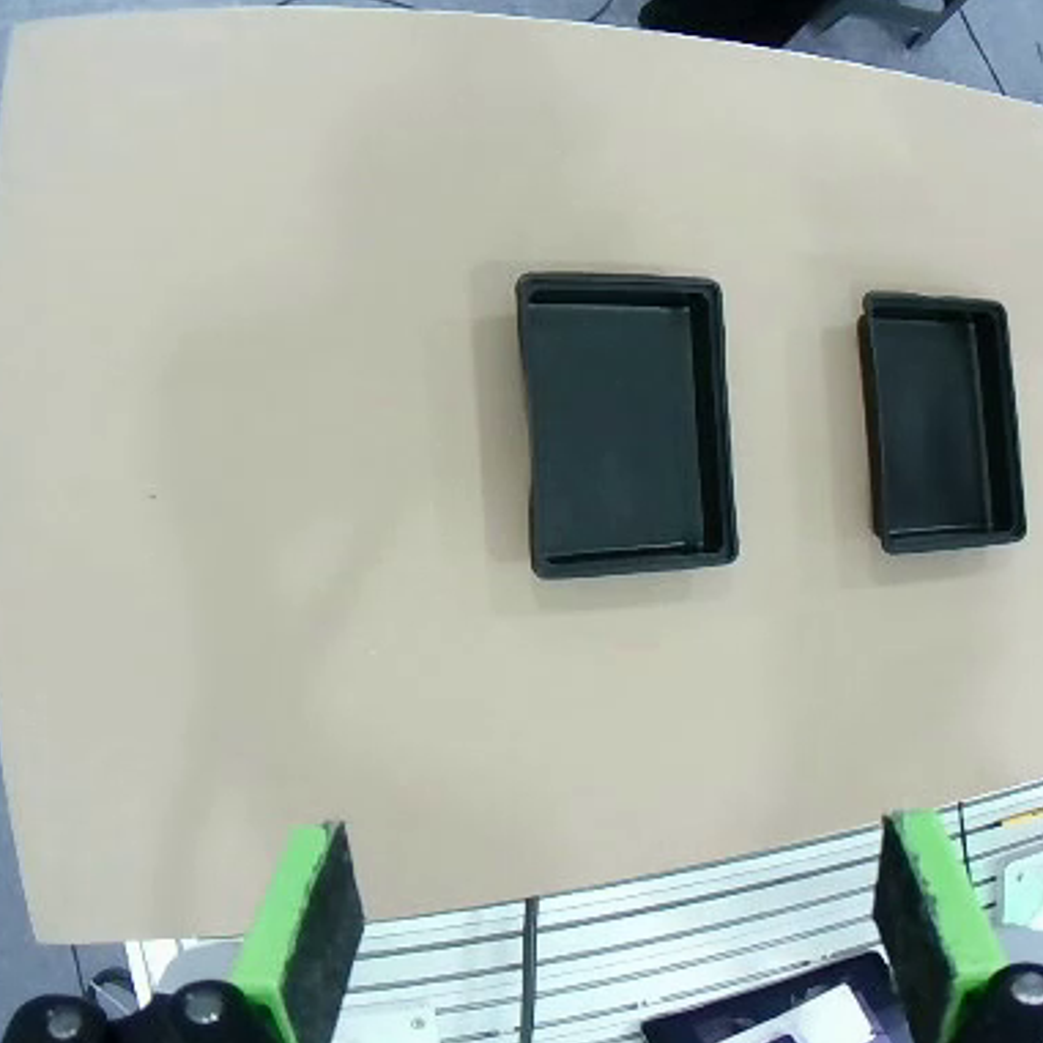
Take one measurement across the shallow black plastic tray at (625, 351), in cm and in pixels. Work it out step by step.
Actual span ≈ 18.9 cm
Edges: (619, 278), (636, 570)
Span in pixels = √((636 - 619)² + (570 - 278)²) = 292 px
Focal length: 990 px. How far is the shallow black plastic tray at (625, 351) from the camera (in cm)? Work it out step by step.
Distance from the camera = focal length × actual span / span in pixels = 990 × 18.9 / 292 = 64.1 cm
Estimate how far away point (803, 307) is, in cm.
69.5
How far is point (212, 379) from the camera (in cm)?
55.6
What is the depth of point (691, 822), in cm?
66.2
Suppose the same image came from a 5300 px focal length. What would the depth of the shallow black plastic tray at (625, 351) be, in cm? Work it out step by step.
Distance from the camera = focal length × actual span / span in pixels = 5300 × 18.9 / 292 = 343.0 cm
